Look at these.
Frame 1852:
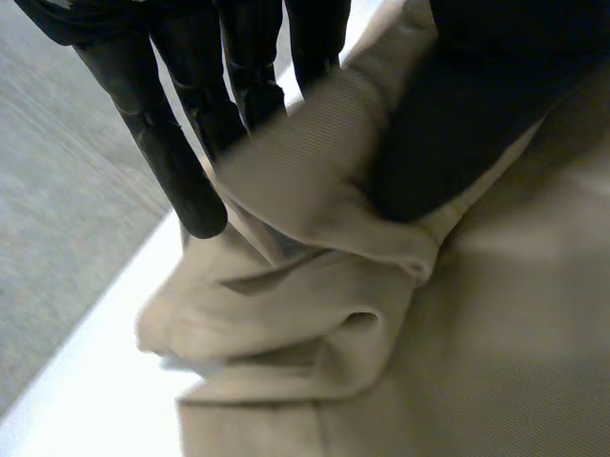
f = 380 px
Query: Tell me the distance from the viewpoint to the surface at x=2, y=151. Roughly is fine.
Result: 47 centimetres.
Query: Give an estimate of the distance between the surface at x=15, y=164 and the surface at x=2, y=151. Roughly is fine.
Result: 2 centimetres.
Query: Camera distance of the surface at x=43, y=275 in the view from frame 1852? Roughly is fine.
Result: 49 centimetres.
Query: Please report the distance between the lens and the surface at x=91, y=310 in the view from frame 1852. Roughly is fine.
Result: 52 centimetres.
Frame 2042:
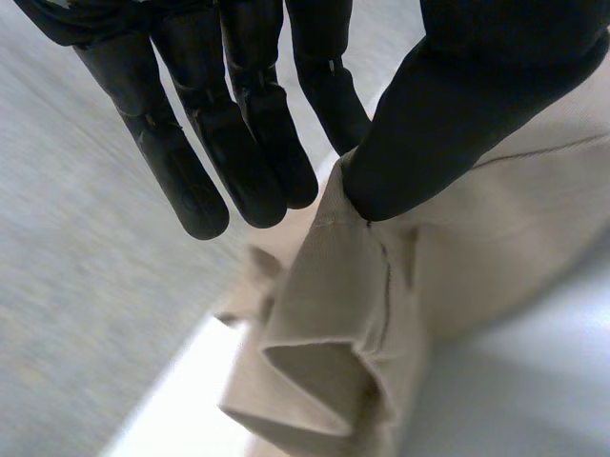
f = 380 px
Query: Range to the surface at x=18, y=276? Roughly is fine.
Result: 51 centimetres.
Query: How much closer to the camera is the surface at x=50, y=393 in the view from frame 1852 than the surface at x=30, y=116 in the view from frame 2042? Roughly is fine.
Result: 12 centimetres.
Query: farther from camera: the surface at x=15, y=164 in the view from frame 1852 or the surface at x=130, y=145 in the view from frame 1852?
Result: The surface at x=130, y=145 in the view from frame 1852.
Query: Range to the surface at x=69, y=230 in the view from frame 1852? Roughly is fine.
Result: 51 centimetres.
